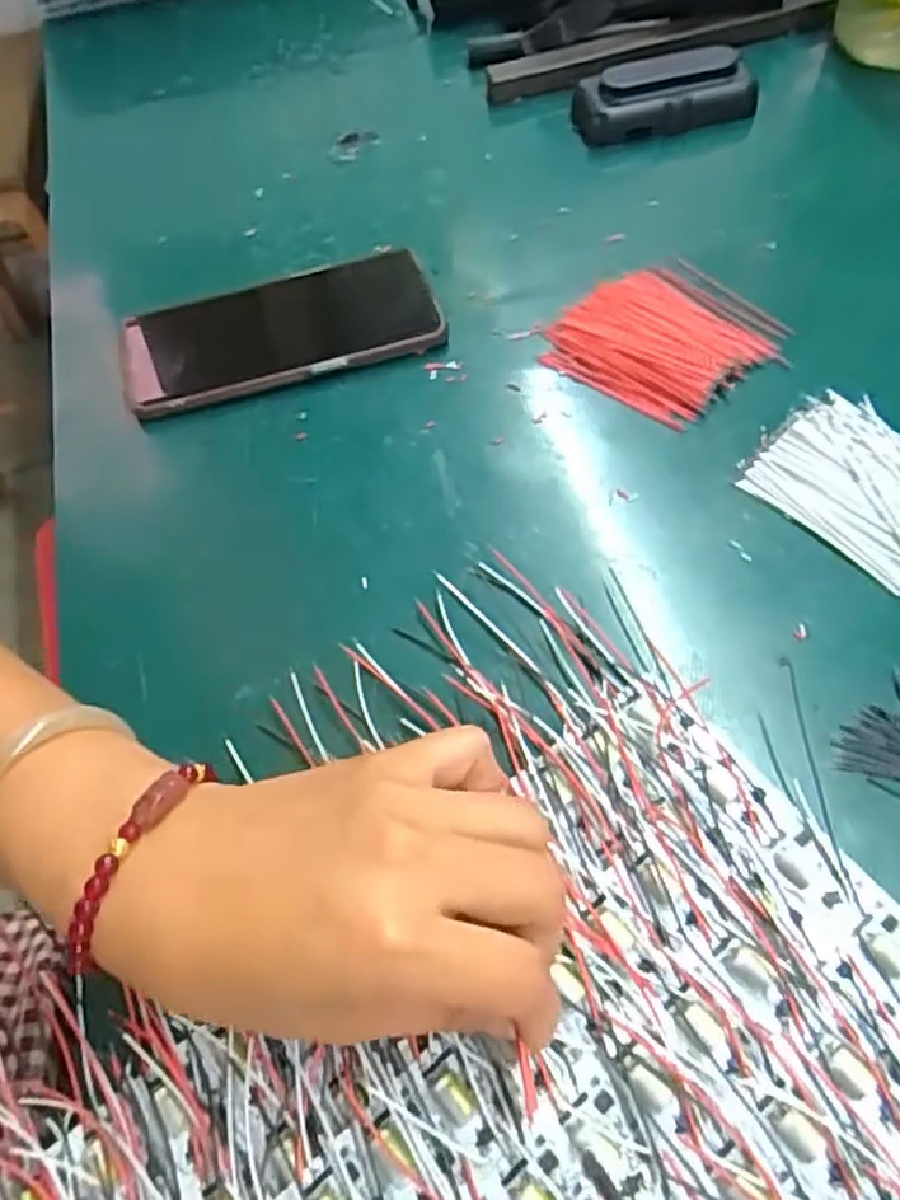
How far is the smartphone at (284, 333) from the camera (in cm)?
43.6
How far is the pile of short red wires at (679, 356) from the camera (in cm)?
40.8
